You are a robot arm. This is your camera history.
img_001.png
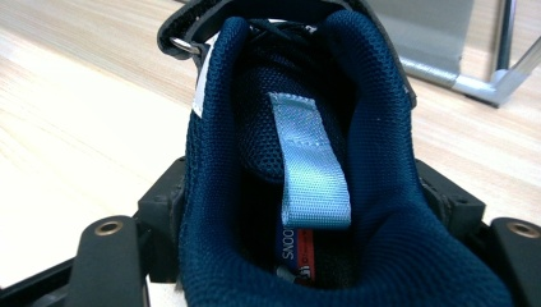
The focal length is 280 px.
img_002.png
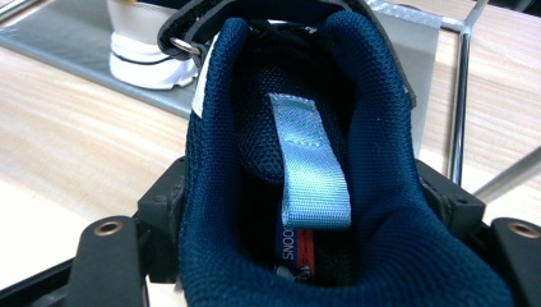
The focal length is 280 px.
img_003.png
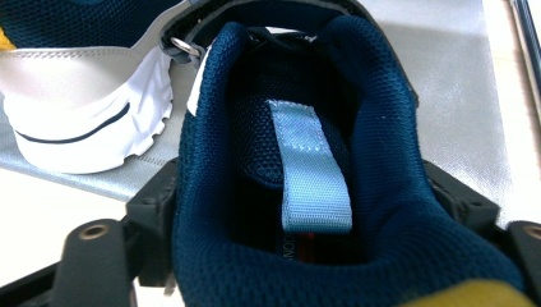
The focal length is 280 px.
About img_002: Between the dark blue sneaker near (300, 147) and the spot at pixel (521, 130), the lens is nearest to the dark blue sneaker near (300, 147).
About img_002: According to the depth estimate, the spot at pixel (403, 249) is 5.6cm from the camera.
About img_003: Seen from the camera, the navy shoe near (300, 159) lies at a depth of 7.8cm.
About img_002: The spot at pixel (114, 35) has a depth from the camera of 22.7cm.
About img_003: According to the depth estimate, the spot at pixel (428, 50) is 20.8cm from the camera.
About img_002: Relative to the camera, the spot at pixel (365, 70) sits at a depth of 7.2cm.
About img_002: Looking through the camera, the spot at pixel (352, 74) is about 7.7cm away.
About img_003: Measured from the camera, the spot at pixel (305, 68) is 8.9cm away.
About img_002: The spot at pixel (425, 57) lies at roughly 29.8cm from the camera.
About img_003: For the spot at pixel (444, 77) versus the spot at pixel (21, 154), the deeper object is the spot at pixel (444, 77).
